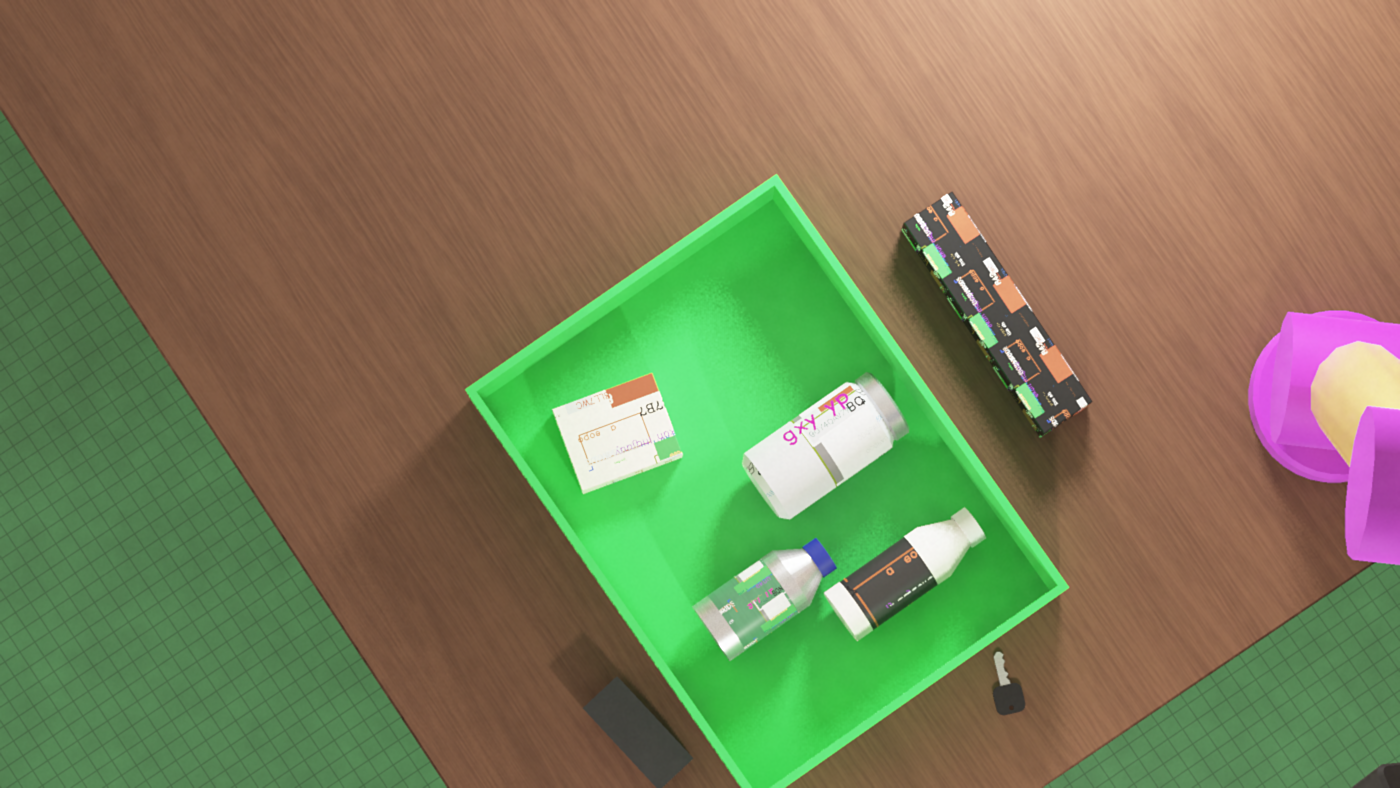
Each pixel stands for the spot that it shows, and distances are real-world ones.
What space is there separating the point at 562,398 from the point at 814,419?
21.1 centimetres

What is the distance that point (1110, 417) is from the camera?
10.472ft

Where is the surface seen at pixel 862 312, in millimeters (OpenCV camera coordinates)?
(129, -65, 3138)

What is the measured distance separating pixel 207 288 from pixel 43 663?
3.236ft

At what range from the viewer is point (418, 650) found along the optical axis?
3171 millimetres

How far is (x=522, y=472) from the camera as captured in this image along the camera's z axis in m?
3.13

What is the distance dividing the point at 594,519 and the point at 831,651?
0.22 m

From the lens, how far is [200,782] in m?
4.06

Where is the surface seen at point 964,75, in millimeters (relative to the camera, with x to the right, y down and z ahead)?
(215, -259, 3221)

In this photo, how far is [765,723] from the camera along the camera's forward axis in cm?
316.3

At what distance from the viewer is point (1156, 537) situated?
3.18 meters

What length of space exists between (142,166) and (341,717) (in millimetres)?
1006

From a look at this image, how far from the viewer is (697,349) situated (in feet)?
10.48

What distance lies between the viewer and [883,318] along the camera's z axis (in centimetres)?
320.0
